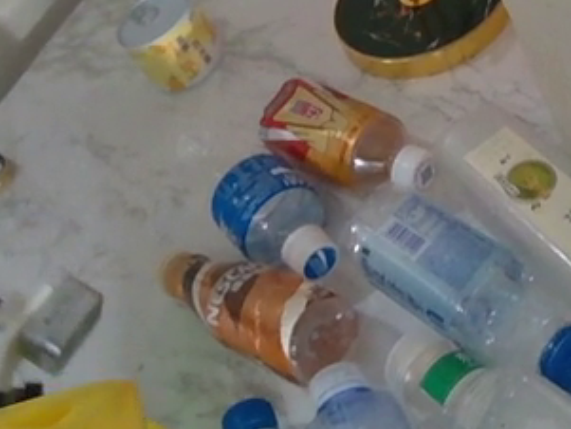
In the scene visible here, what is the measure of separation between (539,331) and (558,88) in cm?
12.7

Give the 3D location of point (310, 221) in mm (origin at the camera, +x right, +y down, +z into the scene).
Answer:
(17, 4, 492)

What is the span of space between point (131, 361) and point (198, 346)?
0.053m

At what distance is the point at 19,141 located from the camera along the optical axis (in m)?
0.762

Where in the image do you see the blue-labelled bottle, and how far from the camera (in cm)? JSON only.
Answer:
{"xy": [437, 262], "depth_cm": 40.5}

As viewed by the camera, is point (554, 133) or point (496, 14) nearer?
point (554, 133)

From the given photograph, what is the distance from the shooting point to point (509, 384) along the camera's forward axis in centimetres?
35.9

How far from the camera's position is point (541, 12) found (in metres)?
0.318

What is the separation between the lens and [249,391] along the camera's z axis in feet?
1.600

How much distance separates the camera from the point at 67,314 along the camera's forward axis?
0.427 m

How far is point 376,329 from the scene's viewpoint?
46.7 centimetres

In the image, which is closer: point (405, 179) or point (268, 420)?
point (268, 420)

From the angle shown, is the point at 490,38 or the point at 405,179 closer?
the point at 405,179

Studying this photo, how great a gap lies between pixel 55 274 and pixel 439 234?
34.6cm

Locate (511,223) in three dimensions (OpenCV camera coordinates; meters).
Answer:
(0.124, 0.005, 0.402)

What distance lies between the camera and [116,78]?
0.748 m

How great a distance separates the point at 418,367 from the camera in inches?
15.62

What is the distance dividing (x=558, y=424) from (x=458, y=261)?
99mm
